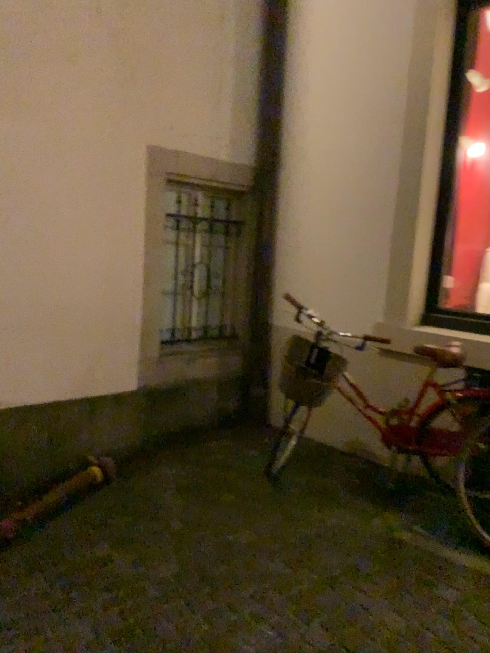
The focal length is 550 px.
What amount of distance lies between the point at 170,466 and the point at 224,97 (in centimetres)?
251

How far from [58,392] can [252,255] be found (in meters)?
1.75

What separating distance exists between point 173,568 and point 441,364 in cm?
177

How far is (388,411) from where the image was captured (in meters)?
3.20

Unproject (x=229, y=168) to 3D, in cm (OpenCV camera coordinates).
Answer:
(-10, -108, 390)

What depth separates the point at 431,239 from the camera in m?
3.28

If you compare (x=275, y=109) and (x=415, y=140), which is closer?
(x=415, y=140)

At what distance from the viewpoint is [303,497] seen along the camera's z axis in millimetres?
2994

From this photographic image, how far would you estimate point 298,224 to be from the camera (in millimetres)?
3904

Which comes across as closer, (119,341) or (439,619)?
(439,619)

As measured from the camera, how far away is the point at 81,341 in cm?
332

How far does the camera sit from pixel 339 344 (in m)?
2.85

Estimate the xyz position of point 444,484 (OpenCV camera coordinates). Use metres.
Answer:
(1.10, 0.91, 3.02)

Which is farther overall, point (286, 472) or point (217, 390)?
point (217, 390)

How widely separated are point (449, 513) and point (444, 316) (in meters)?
1.14

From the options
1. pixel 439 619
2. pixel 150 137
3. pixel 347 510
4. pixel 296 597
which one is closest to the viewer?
pixel 439 619

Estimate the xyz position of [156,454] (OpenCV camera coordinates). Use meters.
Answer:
(-0.59, 0.90, 3.67)

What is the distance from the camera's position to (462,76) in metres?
3.28

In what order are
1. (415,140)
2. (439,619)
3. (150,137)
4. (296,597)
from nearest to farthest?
(439,619), (296,597), (415,140), (150,137)

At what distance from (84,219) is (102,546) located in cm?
179

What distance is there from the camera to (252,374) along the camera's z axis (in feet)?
13.8

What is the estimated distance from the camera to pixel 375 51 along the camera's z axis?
3365 mm

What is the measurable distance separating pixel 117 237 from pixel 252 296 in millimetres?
1217
